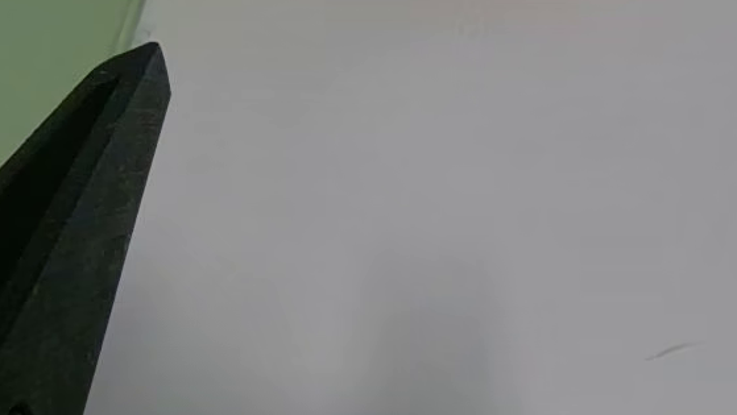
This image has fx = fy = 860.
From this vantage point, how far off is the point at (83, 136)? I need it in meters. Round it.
Its depth is about 0.10 m.
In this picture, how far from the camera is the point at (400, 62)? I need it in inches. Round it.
About 13 in from the camera.
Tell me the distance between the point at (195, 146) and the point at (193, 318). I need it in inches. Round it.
Approximately 3 in.
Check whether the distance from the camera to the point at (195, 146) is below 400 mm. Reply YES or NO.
YES
